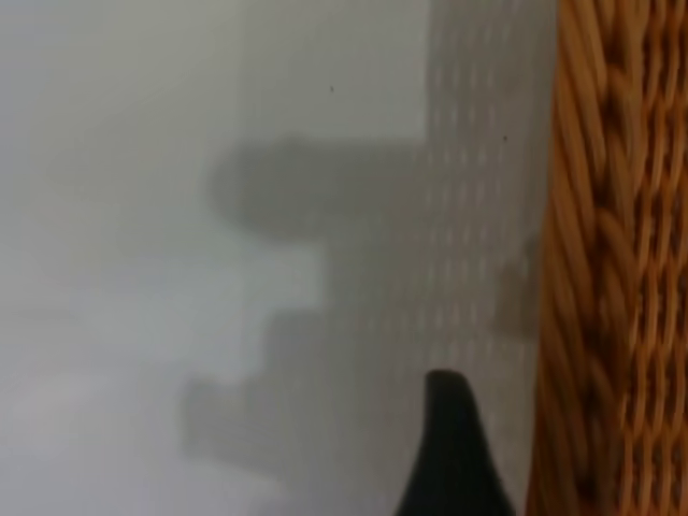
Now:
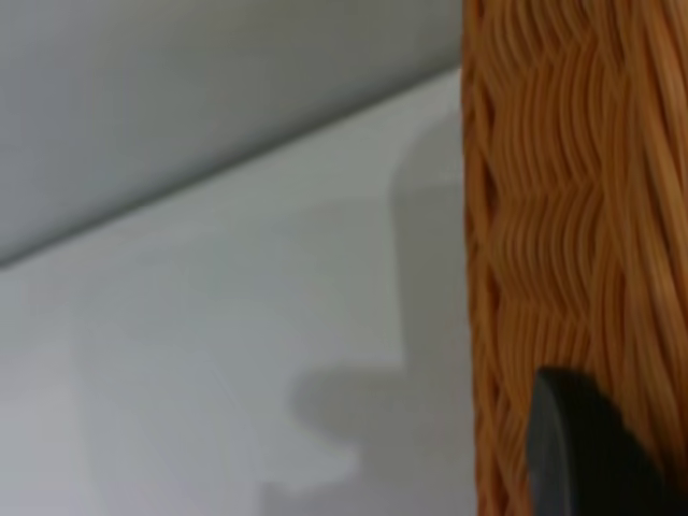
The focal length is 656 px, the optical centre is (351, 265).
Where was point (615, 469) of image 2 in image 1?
on the gripper
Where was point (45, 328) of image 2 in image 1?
out of view
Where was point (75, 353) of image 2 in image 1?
out of view
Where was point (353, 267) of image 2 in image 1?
out of view
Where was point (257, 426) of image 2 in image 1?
[128, 90]
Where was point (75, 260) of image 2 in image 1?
out of view
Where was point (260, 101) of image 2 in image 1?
out of view
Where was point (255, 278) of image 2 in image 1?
out of view
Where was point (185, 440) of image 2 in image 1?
[15, 101]
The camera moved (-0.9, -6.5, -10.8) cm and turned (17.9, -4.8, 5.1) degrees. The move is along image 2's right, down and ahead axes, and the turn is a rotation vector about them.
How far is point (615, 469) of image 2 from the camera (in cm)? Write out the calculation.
In image 1: it moves with the camera, so can't triangulate
Depth ≈ 9.1 cm
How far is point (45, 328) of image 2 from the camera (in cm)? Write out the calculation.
In image 1: out of view, so can't triangulate
Depth ≈ 38.0 cm
